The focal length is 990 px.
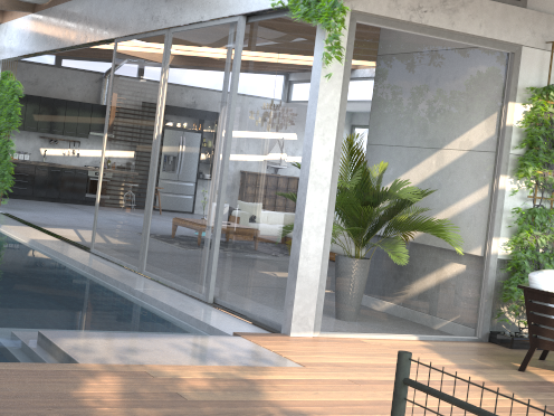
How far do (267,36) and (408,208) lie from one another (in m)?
2.02

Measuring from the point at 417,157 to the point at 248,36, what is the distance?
2056mm

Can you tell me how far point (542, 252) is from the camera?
29.5ft

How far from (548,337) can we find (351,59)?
2.63 meters

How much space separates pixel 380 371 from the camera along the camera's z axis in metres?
6.93

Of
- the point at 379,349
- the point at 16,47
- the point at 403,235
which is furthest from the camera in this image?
the point at 16,47

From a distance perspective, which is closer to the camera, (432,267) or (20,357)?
(20,357)

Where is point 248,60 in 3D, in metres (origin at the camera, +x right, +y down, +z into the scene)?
(-0.27, -1.38, 9.23)

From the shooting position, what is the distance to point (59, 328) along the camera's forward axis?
755 cm

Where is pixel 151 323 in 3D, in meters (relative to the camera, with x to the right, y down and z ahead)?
(-1.04, 0.96, 8.25)

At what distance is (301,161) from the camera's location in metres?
8.20

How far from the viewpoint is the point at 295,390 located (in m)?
6.02

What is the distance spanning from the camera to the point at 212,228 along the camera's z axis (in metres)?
9.40

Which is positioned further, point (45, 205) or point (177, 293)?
point (45, 205)

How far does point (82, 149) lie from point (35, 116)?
1425 millimetres

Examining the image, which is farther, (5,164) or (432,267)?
(5,164)

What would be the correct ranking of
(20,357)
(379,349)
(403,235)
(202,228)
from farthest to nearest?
(202,228) → (403,235) → (379,349) → (20,357)

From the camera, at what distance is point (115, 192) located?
39.1 ft

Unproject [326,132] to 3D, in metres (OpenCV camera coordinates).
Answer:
(0.40, -0.60, 7.92)

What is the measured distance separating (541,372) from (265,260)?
2443mm

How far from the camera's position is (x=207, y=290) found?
938 cm

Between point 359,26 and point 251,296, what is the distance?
99.8 inches

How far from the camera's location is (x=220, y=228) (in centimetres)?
933
